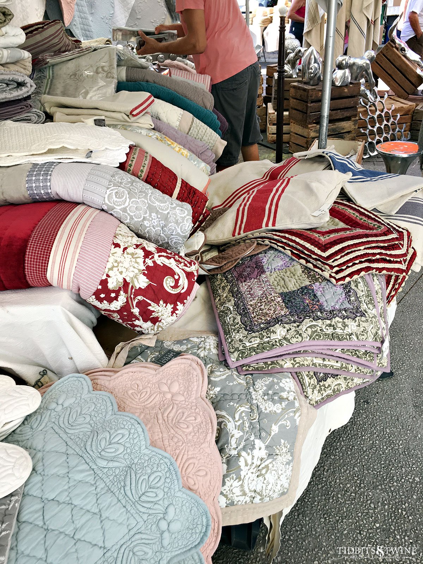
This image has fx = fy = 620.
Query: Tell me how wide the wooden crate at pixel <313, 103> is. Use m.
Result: approximately 0.46 metres
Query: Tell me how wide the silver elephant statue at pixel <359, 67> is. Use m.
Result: approximately 0.29 metres
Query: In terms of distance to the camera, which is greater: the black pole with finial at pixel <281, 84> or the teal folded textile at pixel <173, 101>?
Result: the black pole with finial
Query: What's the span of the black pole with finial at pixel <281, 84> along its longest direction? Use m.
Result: approximately 0.97 metres
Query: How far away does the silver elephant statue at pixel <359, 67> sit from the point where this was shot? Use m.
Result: approximately 4.11 metres
